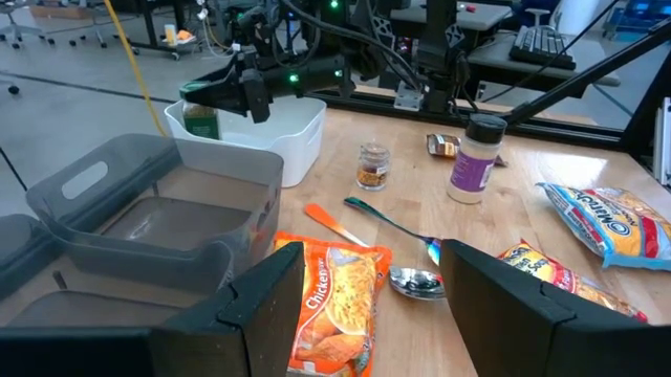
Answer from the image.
How far into the scene is pixel (31, 28), counting from the camera, in meters? Roughly is fine.
3.9
How far into the scene is the orange chicken ramen packet seen at (338, 304), counting from the camera, in meters? Roughly is fine.
0.3
How far into the scene is pixel (163, 300), counting from the camera, in meters? Roughly is fine.
0.3
